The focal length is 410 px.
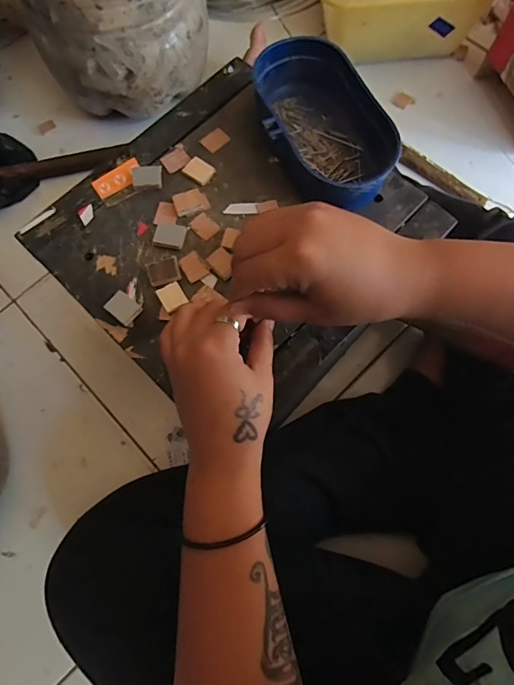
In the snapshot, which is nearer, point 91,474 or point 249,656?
point 249,656

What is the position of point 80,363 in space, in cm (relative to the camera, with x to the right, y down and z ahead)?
(-23.1, 2.7, 54.3)

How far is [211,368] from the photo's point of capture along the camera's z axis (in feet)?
0.851

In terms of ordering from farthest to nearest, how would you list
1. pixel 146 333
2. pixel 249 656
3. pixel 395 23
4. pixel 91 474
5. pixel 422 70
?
1. pixel 422 70
2. pixel 395 23
3. pixel 91 474
4. pixel 146 333
5. pixel 249 656

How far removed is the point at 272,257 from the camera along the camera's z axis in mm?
223

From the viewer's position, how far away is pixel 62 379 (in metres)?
0.537

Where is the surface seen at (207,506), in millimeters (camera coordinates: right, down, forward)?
(-31, 103, 261)

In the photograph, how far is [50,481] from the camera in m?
0.499

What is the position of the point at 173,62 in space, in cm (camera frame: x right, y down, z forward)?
(-11.4, -38.0, 56.1)

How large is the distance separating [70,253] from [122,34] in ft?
1.086

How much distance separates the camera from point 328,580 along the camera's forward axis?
0.400 meters

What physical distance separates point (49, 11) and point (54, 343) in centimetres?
39.9

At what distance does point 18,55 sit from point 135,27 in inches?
13.31

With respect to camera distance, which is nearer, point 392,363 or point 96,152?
point 392,363

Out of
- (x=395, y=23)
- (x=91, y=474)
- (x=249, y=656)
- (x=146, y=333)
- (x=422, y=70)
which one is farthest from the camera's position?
(x=422, y=70)

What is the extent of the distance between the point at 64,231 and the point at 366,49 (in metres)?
0.547

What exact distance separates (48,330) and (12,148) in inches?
10.90

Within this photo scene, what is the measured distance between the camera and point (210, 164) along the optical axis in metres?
0.379

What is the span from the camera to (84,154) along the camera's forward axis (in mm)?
634

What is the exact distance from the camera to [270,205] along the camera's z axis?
14.40 inches

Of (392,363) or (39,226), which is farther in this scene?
(392,363)

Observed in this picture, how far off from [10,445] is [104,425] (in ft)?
0.384

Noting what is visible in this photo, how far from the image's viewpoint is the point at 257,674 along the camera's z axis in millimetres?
237
